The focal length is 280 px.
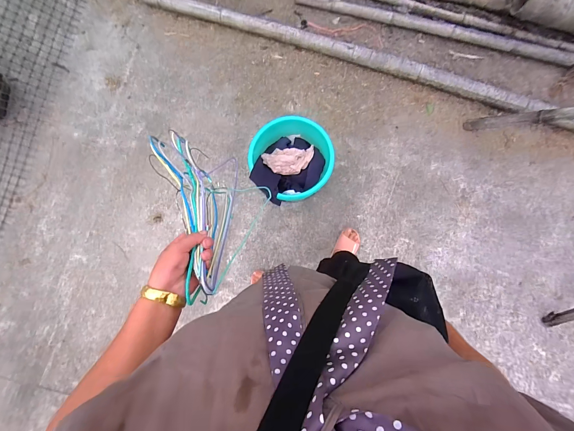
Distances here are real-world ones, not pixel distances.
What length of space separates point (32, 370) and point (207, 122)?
5.257ft

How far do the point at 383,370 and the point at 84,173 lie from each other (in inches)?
67.39

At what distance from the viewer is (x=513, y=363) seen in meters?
1.398

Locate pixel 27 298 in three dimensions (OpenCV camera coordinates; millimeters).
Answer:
(-1397, 447, 1491)

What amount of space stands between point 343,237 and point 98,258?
127.7 centimetres

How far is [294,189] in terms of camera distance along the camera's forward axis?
120.9 centimetres

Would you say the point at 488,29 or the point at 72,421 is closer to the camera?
the point at 72,421

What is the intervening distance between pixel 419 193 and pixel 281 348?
4.691ft

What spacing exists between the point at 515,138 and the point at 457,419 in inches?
74.33

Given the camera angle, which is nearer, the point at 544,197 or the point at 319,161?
the point at 319,161

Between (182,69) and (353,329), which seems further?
(182,69)

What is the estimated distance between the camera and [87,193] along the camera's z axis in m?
1.447

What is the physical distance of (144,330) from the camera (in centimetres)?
38.6

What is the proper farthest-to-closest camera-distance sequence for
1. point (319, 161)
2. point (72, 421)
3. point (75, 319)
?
point (75, 319)
point (319, 161)
point (72, 421)

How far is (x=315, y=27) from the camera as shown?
1.550m

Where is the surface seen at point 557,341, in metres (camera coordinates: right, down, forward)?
(1.373, 0.641, 1.406)

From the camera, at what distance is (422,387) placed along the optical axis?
195 mm

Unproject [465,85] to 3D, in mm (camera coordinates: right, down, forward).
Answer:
(947, -690, 1464)

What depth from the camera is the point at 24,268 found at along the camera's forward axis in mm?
1441

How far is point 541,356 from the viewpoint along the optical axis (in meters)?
1.403

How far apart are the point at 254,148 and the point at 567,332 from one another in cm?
181.6

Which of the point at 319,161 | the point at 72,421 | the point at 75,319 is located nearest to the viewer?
the point at 72,421

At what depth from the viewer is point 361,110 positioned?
4.969 feet
